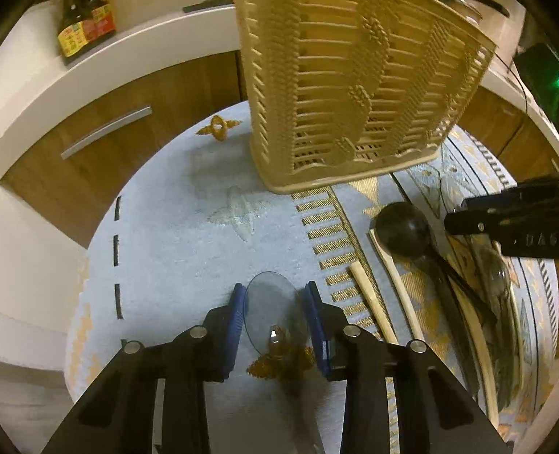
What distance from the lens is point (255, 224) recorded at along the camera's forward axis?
151mm

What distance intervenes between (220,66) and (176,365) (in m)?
0.250

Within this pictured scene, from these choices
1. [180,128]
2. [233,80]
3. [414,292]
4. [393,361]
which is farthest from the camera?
[180,128]

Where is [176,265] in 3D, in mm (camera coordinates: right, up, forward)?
(-69, -25, 137)

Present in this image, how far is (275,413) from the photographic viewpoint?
9.6 cm

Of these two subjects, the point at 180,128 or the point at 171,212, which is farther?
the point at 180,128

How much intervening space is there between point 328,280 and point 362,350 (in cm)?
6.7

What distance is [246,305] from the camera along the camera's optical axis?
0.413 feet

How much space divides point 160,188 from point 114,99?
0.438ft

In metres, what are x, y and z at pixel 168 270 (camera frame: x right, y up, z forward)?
(-0.075, -0.029, 0.136)

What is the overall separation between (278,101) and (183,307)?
130 mm

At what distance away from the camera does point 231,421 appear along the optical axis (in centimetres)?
9.2

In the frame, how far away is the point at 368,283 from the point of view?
0.127 meters

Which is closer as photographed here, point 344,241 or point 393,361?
point 393,361

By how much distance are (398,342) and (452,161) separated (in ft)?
0.661

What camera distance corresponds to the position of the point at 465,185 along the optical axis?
0.172m

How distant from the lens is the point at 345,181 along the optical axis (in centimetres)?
16.5

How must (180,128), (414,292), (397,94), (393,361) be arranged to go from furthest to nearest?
(180,128) → (414,292) → (397,94) → (393,361)

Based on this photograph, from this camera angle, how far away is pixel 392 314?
0.122m

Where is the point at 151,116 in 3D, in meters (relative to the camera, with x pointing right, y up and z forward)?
(-0.148, 0.130, 0.206)

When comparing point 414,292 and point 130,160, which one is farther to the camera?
point 130,160

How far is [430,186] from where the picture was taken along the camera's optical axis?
0.551 ft

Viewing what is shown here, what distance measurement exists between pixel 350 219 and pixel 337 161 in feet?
0.135
